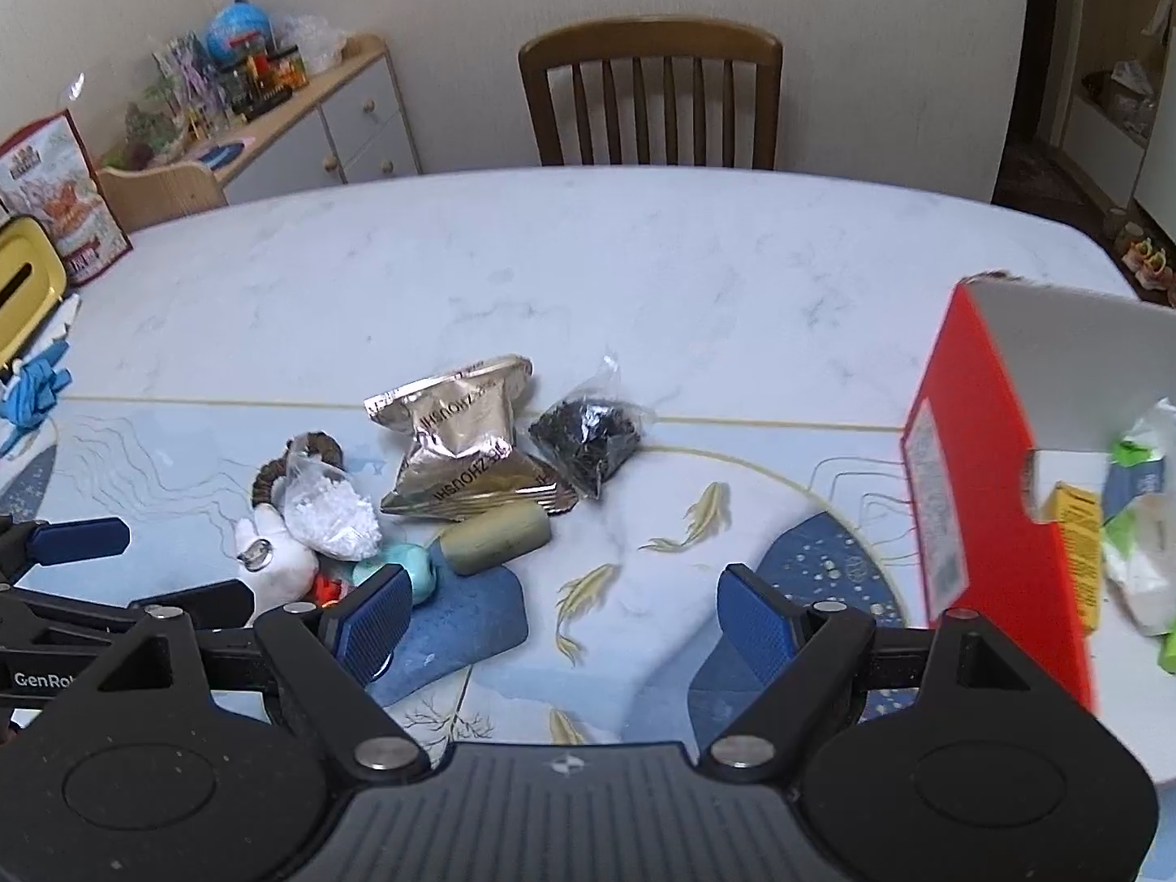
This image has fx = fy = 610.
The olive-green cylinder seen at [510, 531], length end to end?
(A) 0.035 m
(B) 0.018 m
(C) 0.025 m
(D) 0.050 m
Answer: (D) 0.050 m
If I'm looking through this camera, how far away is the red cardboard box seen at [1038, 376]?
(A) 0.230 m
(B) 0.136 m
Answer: (A) 0.230 m
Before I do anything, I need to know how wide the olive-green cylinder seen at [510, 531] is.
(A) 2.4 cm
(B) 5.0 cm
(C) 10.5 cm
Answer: (A) 2.4 cm
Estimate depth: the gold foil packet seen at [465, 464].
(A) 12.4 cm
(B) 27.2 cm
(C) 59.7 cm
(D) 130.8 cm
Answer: (B) 27.2 cm
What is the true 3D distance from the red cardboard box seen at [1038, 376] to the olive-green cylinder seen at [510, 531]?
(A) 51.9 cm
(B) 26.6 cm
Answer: (B) 26.6 cm
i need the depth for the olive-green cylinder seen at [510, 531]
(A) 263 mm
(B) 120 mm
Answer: (A) 263 mm
